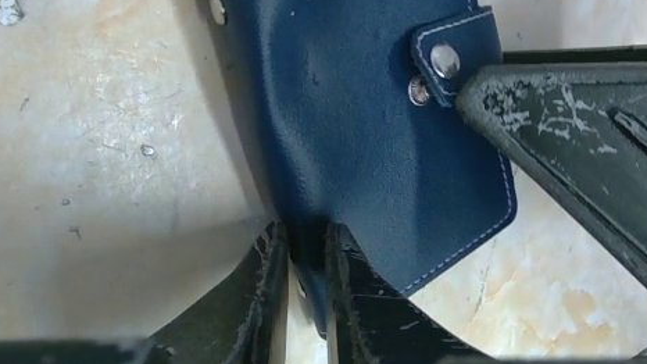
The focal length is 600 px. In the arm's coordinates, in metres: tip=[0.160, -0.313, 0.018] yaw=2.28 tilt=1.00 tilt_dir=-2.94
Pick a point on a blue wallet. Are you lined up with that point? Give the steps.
Blue wallet: at (354, 28)
Going straight down, the gripper lands at: (305, 238)
Offset right in the picture ≈ 0.005 m
Offset up in the picture ≈ 0.051 m
Picture right, in the arm's axes = (cos(yaw), sin(yaw)) = (cos(2.28), sin(2.28)) = (-0.651, 0.759)
Picture up, in the arm's axes = (-sin(yaw), cos(yaw)) = (-0.759, -0.651)
Move = offset right × picture right + offset up × picture up = 0.005 × (-0.651, 0.759) + 0.051 × (-0.759, -0.651) = (-0.042, -0.029) m
Target = tip + move = (0.160, -0.313) + (-0.042, -0.029) = (0.118, -0.342) m
Length of the move = √((-0.042)² + (-0.029)²) = 0.051 m
Lined up (within 0.02 m)? 0.051 ≥ 0.02, so no
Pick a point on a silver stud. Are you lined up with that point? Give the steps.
Silver stud: at (444, 59)
Going straight down, the gripper lands at: (305, 238)
Offset right in the picture ≈ 0.030 m
Offset up in the picture ≈ 0.044 m
Picture right, in the arm's axes = (cos(yaw), sin(yaw)) = (cos(2.28), sin(2.28)) = (-0.651, 0.759)
Picture up, in the arm's axes = (-sin(yaw), cos(yaw)) = (-0.759, -0.651)
Move = offset right × picture right + offset up × picture up = 0.030 × (-0.651, 0.759) + 0.044 × (-0.759, -0.651) = (-0.053, -0.006) m
Target = tip + move = (0.160, -0.313) + (-0.053, -0.006) = (0.107, -0.319) m
Length of the move = √((-0.053)² + (-0.006)²) = 0.053 m
Lined up (within 0.02 m)? 0.053 ≥ 0.02, so no
